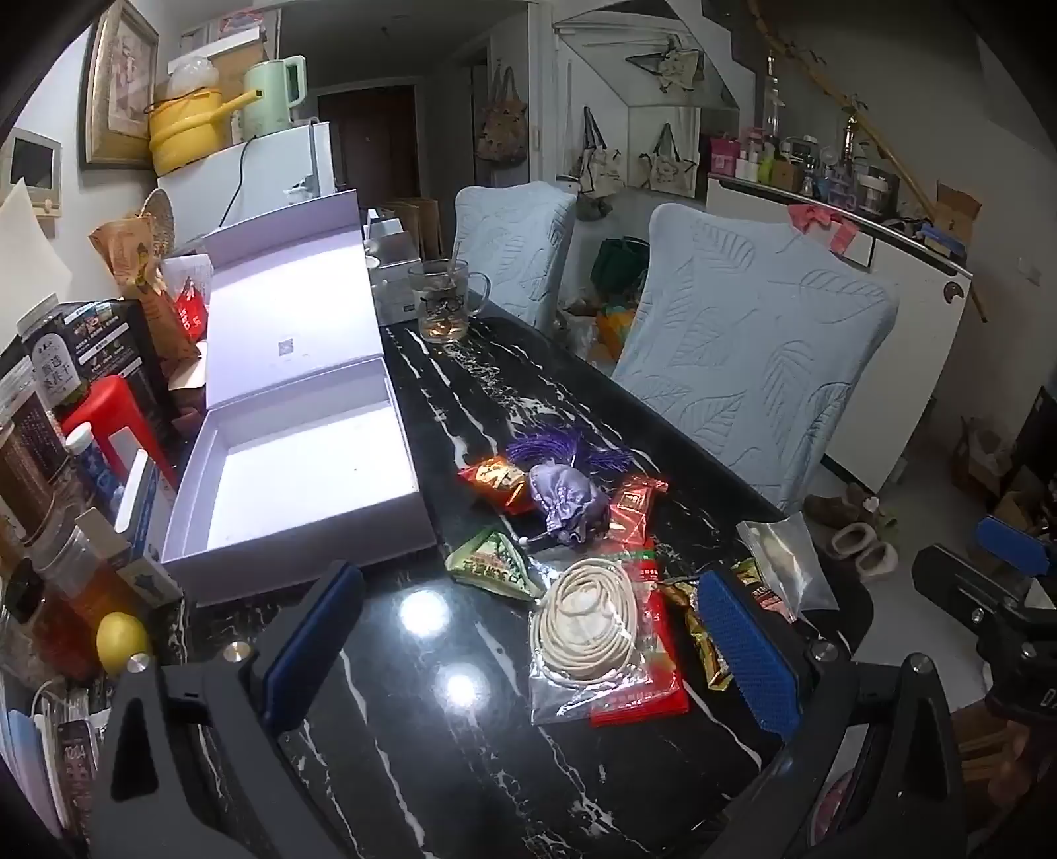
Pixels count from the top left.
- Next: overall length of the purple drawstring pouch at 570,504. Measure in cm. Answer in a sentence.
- The physical length of the purple drawstring pouch at 570,504 comes to roughly 6.6 centimeters.
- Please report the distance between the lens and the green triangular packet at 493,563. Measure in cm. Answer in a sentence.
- In camera coordinates, the green triangular packet at 493,563 has a depth of 25.8 centimeters.
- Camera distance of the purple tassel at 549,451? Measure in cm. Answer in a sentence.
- Relative to the camera, the purple tassel at 549,451 sits at a depth of 36.8 centimeters.
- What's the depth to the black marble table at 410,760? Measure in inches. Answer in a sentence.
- Seen from the camera, the black marble table at 410,760 lies at a depth of 6.8 inches.
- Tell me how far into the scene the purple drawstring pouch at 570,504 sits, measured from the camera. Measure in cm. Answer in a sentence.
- The camera is separated from the purple drawstring pouch at 570,504 by 27.0 centimeters.
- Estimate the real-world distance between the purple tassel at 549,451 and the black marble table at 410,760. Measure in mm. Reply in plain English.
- Straight-line distance, the purple tassel at 549,451 to the black marble table at 410,760: 275 millimeters.
